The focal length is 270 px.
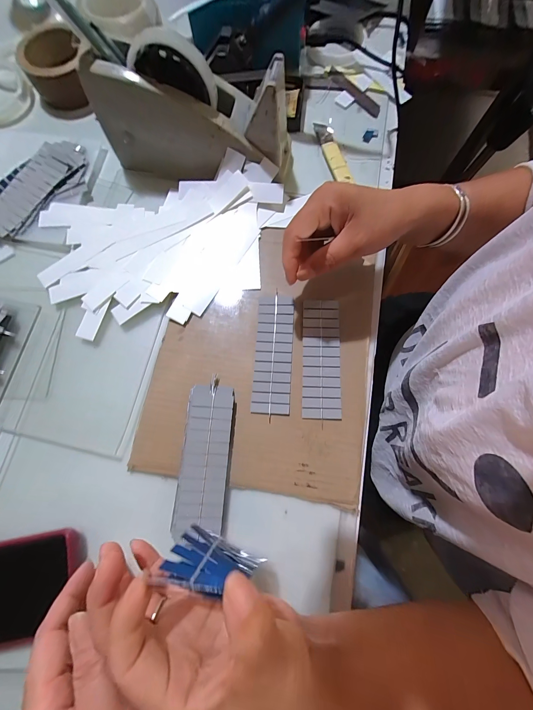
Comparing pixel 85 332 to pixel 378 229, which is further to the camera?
pixel 85 332

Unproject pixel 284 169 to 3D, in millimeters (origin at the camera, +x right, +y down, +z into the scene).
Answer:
(21, -225, 331)

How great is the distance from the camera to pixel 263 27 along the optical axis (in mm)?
304

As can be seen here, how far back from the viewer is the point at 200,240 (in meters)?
0.322

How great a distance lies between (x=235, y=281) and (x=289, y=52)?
32.5 cm

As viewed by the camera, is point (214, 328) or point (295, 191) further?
point (295, 191)

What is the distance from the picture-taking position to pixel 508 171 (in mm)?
278

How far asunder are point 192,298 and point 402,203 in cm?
21.9

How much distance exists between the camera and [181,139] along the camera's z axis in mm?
311

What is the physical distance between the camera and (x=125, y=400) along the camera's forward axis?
0.290m

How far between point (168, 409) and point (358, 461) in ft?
0.651

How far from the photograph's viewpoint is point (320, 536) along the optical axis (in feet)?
0.860

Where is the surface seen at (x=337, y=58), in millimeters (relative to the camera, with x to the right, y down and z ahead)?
(102, -424, 392)

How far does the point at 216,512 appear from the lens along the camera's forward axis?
0.810 feet

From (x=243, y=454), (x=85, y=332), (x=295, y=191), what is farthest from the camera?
(x=295, y=191)

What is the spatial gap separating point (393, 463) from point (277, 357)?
0.211m

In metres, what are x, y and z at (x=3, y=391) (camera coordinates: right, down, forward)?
(-0.281, 0.039, 0.292)

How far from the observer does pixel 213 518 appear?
245 millimetres

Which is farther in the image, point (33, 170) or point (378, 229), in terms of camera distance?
point (33, 170)

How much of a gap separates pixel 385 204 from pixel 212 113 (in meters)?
0.211

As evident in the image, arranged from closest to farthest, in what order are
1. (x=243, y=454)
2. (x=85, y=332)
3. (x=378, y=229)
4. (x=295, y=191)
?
(x=378, y=229) < (x=243, y=454) < (x=85, y=332) < (x=295, y=191)

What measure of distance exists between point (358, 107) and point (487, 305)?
0.340m

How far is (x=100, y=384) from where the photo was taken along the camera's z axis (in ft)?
0.962
